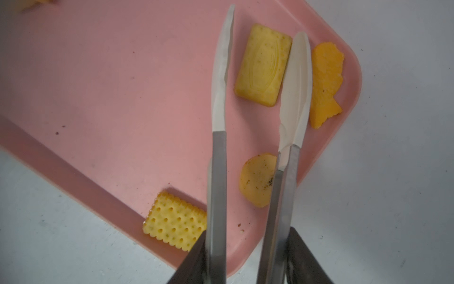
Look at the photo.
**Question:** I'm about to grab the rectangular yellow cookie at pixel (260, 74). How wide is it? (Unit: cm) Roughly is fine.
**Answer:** 4 centimetres.

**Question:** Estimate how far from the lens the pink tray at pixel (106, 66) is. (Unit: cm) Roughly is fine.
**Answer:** 13 centimetres.

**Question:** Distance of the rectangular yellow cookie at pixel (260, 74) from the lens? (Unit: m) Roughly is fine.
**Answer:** 0.13 metres.

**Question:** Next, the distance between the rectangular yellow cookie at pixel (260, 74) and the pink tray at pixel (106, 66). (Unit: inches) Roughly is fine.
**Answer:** 5 inches.

